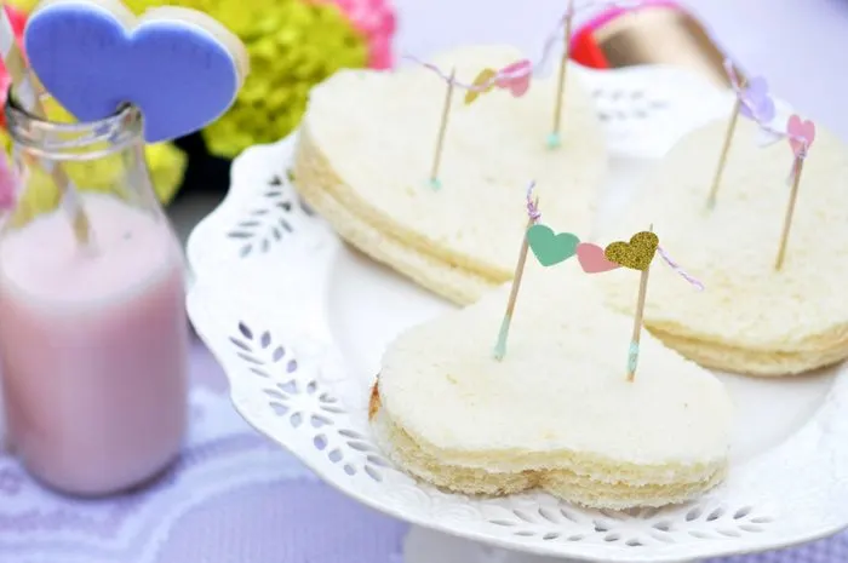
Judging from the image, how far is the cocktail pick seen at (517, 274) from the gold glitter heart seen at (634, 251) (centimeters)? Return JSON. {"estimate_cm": 3.6}
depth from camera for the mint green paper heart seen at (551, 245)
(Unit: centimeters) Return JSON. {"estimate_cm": 45.0}
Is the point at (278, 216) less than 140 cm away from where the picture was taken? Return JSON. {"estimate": true}
